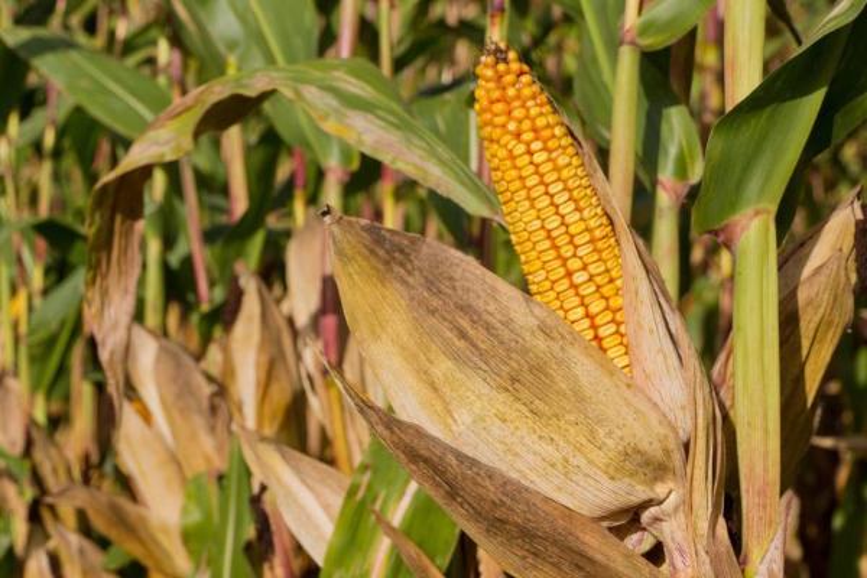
Question: Tell me the width of the corn cob at (x=551, y=204) in the real world. Give it in millimetres. A rough figure will do. Just the number.
Answer: 41

Question: How wide should I open the fingers to get around the curled dry leaf at (x=503, y=376), in millimetres? A rough figure will do. Just the number.
Answer: 73

Question: What is the maximum extent of the tan husk at (x=668, y=369), in millimetres? A rough figure will do. Just the number.
Answer: 205

